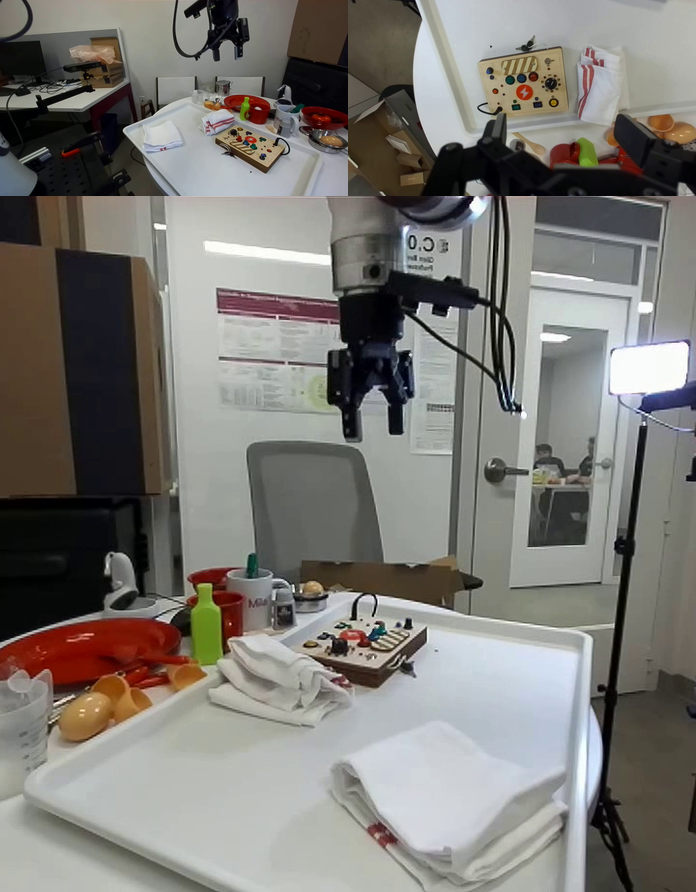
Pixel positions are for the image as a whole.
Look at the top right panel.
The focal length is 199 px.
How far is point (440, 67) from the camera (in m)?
0.494
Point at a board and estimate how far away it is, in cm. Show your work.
Location: (537, 90)
Endpoints: (484, 92), (565, 77)
Size in the image = sqrt((565 - 484)^2 + (92 - 77)^2) = 82 px
True size ≈ 19.4 cm
Distance from the camera = focal length * true size / size in the image = 199 * 19.4 / 82 = 47.1 cm
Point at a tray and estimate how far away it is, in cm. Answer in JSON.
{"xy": [511, 24], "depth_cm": 44.5}
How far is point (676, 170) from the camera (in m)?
0.088
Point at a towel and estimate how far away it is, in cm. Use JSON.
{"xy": [600, 91], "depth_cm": 41.0}
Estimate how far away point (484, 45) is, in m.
0.472
